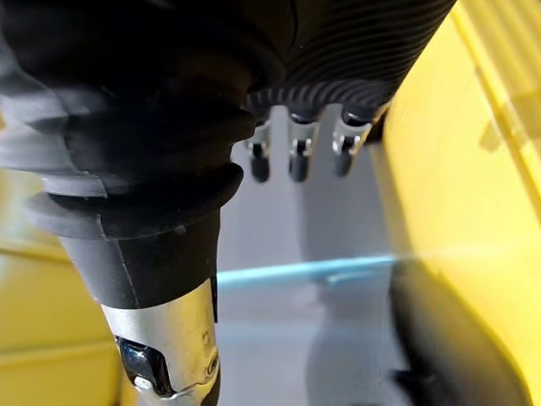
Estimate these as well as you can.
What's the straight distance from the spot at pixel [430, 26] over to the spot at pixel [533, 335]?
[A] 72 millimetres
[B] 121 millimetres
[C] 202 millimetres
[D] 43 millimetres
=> C
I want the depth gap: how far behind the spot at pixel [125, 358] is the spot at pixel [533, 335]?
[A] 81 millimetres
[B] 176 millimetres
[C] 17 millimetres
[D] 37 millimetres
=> A
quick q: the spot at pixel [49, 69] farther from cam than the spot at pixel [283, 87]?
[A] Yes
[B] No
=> B
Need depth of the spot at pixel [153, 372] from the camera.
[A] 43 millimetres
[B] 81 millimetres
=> B
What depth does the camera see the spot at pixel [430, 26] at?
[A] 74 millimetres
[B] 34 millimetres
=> A
